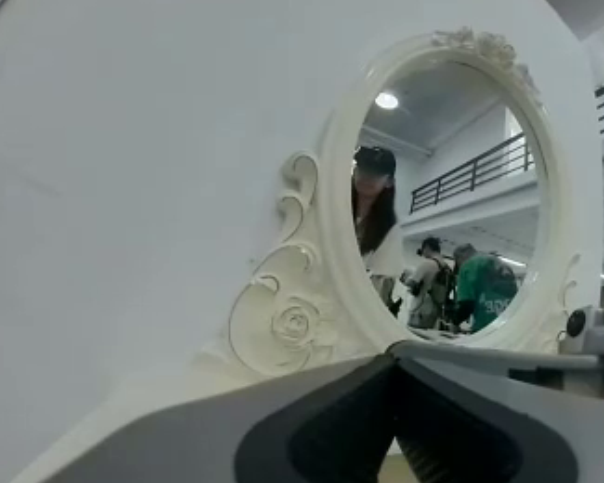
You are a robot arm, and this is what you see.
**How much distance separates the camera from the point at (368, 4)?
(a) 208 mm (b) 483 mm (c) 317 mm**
b

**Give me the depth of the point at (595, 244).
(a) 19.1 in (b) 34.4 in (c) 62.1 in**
a

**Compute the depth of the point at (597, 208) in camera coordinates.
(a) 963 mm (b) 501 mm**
b

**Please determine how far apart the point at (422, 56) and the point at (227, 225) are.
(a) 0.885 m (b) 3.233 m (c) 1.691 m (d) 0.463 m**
d

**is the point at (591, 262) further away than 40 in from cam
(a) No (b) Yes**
a

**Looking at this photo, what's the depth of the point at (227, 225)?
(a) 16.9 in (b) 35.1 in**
a

